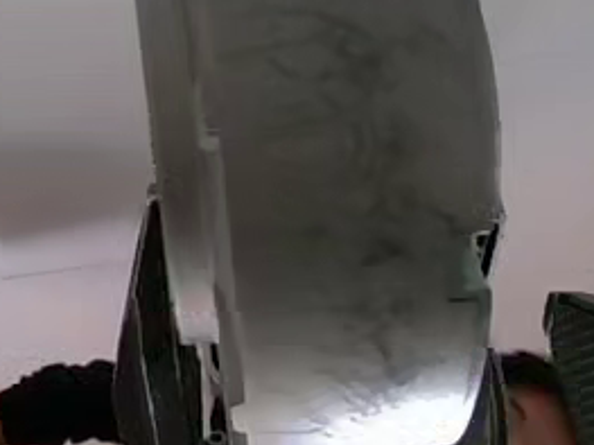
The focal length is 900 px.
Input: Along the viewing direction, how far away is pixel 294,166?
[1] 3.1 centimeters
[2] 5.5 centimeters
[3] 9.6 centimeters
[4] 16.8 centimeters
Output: 3
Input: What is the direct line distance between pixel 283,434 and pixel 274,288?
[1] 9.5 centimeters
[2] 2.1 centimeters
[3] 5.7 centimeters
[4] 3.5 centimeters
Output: 2
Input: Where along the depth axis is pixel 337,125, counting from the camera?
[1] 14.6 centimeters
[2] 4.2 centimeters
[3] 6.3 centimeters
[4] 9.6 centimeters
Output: 4
